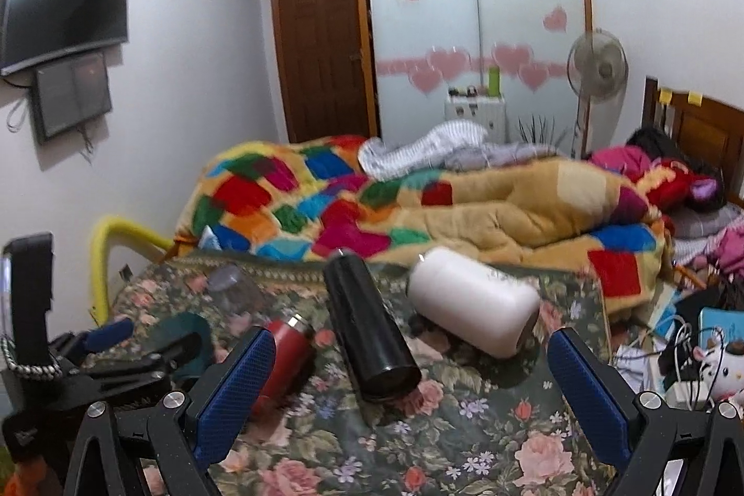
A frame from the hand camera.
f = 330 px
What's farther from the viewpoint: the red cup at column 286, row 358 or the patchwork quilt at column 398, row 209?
The patchwork quilt.
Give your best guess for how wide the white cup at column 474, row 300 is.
7.9 cm.
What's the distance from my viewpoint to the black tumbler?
30.4 cm.
